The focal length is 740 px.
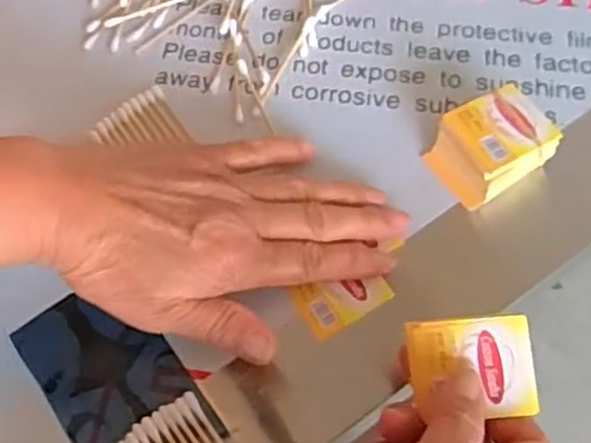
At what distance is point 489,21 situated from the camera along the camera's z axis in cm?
43.6

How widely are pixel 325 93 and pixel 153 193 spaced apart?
5.38 inches

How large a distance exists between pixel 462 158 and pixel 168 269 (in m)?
0.158

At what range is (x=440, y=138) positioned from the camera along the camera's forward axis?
0.383 m

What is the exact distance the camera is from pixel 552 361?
81.6cm

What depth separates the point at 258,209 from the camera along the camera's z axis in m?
0.343

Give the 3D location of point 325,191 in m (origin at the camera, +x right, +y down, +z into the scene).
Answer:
(0.015, -0.015, 0.362)

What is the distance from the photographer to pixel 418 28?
0.434 metres

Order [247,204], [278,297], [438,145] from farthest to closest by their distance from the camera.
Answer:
[278,297] > [438,145] > [247,204]

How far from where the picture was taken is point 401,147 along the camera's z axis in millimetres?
396

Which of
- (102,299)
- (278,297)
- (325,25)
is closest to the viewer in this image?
(102,299)

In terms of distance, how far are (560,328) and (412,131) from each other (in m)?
0.516

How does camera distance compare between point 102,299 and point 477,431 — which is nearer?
point 477,431

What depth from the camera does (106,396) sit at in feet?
1.115

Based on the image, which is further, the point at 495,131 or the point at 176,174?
the point at 495,131

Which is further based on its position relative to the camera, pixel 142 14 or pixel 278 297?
pixel 278 297

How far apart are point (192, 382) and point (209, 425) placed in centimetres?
2.2

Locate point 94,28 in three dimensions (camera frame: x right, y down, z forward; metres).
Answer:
(-0.119, -0.115, 0.433)

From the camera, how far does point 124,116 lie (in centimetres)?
40.5

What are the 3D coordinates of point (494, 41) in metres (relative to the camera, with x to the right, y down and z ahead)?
(0.114, -0.103, 0.428)

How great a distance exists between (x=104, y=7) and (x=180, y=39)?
0.052 metres

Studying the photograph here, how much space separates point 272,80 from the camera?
0.416 meters

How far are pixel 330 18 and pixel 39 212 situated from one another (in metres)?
0.224
